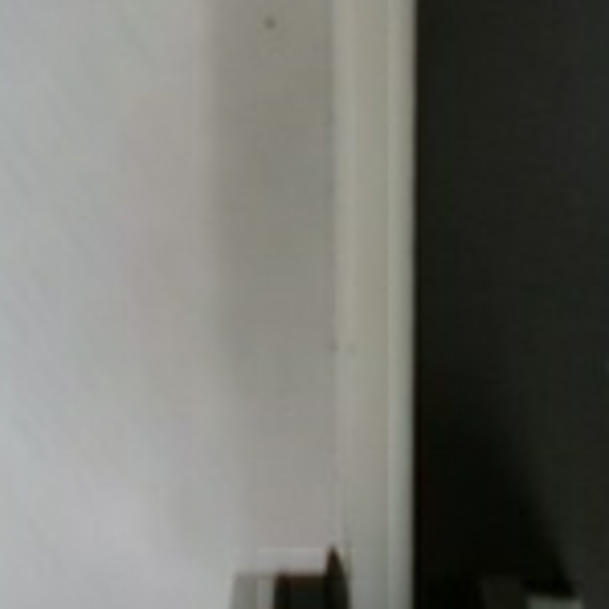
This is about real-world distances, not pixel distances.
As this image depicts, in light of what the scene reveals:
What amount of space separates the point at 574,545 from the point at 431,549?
24 mm

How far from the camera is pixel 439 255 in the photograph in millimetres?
102

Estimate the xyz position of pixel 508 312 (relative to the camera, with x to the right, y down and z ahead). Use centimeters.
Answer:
(3.3, 0.1, 10.3)

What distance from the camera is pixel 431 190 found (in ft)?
0.329

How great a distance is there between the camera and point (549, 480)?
0.107m

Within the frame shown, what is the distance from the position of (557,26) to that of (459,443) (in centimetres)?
4.0

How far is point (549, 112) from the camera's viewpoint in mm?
99

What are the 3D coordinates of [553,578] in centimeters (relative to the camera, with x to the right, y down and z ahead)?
(4.2, 2.6, 10.9)

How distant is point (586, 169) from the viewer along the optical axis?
10.0 cm

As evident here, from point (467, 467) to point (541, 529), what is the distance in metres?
0.014

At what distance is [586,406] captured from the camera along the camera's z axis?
10.5 cm

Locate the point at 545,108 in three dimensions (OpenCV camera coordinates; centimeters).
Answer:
(3.7, -1.7, 9.9)

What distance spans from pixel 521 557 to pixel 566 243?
1.21 inches

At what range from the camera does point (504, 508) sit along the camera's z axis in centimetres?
10.7

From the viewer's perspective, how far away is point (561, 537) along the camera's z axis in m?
0.108

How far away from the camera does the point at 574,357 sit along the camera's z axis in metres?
0.104

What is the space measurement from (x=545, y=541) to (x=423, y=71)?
0.162ft

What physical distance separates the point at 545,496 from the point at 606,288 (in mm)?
22
